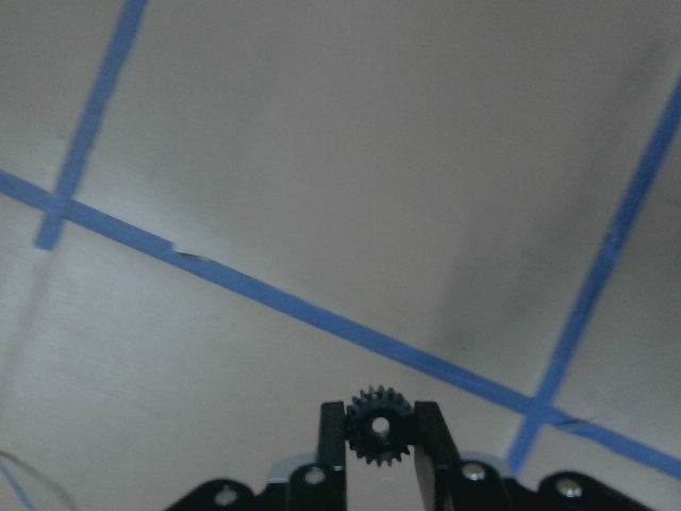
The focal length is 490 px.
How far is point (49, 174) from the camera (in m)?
0.232
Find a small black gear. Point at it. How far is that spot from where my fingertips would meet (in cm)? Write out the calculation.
Where the fingertips would meet: pixel (379, 433), depth ≈ 16.0 cm
Small black gear: pixel (379, 414), depth ≈ 14.6 cm
Ahead = object depth − fingertip depth = 14.6 − 16.0 = -1.4 cm
Right of the fingertips ≈ -0.1 cm
Down from the fingertips ≈ -1.1 cm
Distance = √(ahead² + right² + down²) = √((-1.4)² + (-0.1)² + (-1.1)²) = 1.8 cm
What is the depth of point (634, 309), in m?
0.242
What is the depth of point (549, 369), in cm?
24.5
